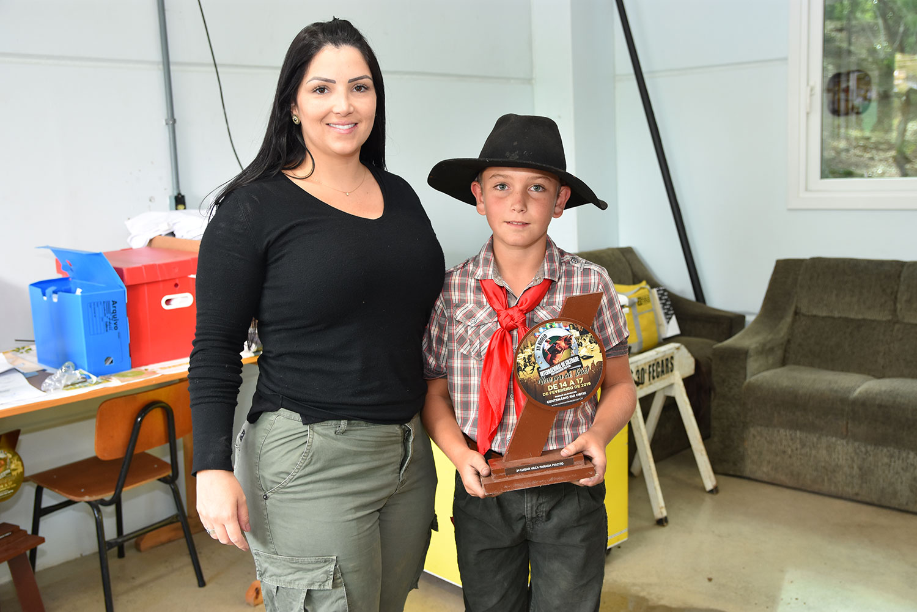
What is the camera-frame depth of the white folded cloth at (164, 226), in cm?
274.2
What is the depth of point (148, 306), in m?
2.46
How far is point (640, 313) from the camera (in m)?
3.56
